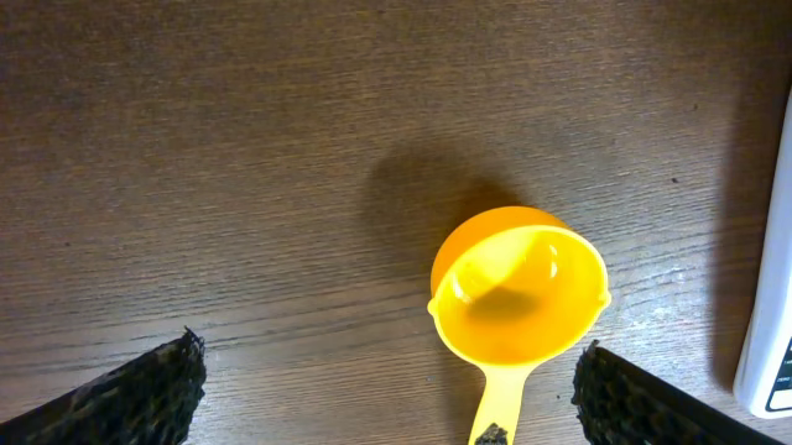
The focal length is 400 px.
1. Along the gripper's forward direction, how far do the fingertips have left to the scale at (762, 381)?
6.2 centimeters
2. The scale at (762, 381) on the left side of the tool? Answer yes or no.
no
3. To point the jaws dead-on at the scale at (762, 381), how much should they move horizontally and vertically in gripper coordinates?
right: 16.9 centimeters, then down: 7.4 centimeters
